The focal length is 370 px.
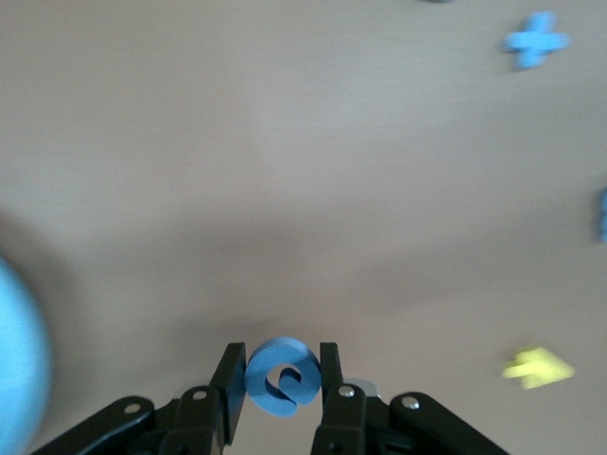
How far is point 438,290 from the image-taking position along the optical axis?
0.242 m

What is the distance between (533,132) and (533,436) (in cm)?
21.5

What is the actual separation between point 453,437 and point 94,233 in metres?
0.224

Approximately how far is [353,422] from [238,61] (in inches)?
7.72

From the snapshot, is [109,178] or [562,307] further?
[562,307]

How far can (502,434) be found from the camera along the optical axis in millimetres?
262

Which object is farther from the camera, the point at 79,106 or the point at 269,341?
the point at 79,106

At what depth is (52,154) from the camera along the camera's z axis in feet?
0.721

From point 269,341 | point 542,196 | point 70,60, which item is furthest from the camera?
point 542,196

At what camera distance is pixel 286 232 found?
23.2 cm

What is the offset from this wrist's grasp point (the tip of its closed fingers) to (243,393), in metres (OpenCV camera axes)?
(-0.015, 0.008, -0.013)

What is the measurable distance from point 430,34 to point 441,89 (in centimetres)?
3.2

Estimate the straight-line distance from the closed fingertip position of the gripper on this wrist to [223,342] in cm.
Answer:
9.3

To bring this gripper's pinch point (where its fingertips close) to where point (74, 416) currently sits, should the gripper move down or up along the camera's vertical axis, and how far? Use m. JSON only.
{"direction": "down", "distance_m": 0.070}

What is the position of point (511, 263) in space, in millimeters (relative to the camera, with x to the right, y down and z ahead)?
(135, 22, 239)

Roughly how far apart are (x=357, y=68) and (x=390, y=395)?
216 mm

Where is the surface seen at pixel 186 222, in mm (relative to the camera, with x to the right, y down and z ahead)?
(-74, -4, 229)

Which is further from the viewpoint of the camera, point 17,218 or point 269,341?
point 17,218

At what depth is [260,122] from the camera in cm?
22.0

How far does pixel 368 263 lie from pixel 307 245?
0.041m

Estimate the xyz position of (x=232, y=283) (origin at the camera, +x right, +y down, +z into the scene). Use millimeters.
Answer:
(-47, 35, 237)

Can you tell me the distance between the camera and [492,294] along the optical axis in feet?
0.797

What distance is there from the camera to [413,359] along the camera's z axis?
0.250m

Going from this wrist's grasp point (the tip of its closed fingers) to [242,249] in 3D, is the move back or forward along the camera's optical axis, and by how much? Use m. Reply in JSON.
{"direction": "forward", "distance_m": 0.069}

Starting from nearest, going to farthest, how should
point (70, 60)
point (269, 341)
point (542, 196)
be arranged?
1. point (269, 341)
2. point (70, 60)
3. point (542, 196)

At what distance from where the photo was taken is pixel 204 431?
92 mm

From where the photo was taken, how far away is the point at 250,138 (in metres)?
0.221
